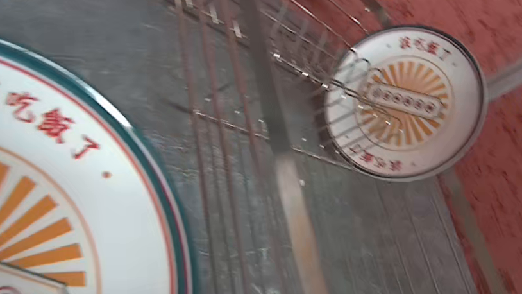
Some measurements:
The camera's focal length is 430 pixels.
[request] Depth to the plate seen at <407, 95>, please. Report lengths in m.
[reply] 0.501 meters
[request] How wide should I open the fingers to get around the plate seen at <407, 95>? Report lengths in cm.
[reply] 17.8 centimeters
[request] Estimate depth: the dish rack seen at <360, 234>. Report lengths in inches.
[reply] 19.1 inches
